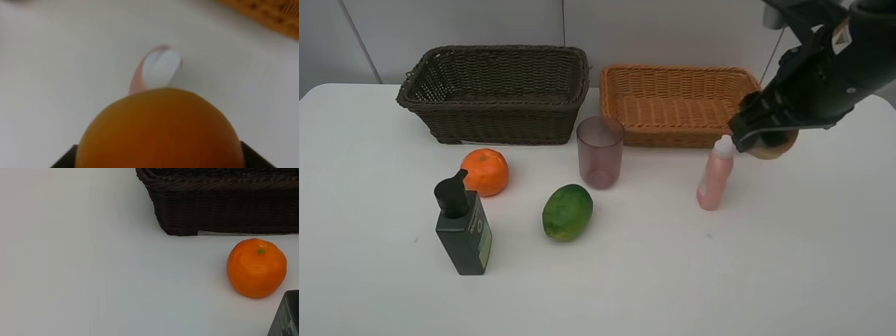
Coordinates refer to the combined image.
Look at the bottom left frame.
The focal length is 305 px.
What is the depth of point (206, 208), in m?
0.443
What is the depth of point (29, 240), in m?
0.481
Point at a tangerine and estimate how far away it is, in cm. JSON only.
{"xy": [256, 266], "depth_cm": 39.4}
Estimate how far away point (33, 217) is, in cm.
51.2
